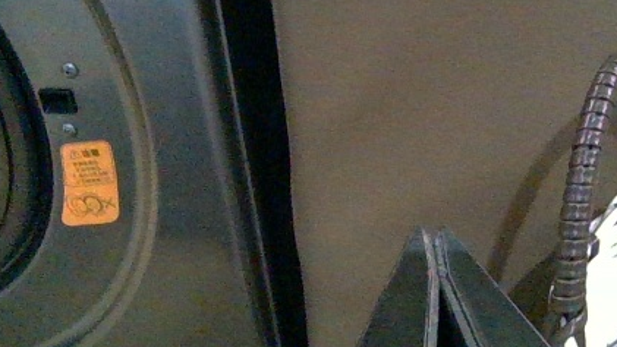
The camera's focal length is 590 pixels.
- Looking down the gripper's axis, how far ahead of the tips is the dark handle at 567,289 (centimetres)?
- Approximately 6.8 centimeters.
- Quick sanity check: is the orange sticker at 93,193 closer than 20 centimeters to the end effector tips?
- No.
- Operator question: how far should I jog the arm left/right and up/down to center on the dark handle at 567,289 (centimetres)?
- Right 6.1 centimeters / down 8.5 centimeters.
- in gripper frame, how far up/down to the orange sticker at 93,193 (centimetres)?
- Down 14.2 centimeters.
